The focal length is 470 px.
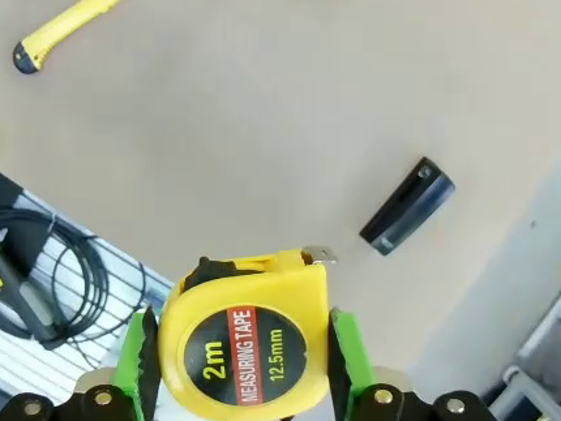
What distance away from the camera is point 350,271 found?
557 millimetres

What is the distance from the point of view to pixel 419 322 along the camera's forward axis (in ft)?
1.956

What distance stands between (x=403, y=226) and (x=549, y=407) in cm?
150.6

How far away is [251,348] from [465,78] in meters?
0.478

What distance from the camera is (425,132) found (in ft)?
1.719

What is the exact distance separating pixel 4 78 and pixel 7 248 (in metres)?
0.283

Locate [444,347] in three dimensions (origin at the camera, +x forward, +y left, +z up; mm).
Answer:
(1760, -655, -543)

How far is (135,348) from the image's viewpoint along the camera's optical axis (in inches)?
4.83

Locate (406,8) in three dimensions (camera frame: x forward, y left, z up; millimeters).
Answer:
(481, -143, 221)

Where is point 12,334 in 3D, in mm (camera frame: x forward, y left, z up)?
(650, 419, -202)

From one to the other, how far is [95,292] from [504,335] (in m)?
1.724

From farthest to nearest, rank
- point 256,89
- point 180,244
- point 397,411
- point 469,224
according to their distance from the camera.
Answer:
point 469,224
point 180,244
point 256,89
point 397,411

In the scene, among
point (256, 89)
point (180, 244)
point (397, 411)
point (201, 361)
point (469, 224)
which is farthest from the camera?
point (469, 224)

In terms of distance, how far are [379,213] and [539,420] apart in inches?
72.04

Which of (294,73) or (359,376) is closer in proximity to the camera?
(359,376)

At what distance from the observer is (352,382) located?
113mm

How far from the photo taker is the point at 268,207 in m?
0.520

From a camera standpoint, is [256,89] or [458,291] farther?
[458,291]

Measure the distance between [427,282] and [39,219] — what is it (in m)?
0.530

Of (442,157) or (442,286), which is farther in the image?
(442,286)

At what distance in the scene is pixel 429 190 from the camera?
1.597ft

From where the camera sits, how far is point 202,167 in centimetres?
49.6

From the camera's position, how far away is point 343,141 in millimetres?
512
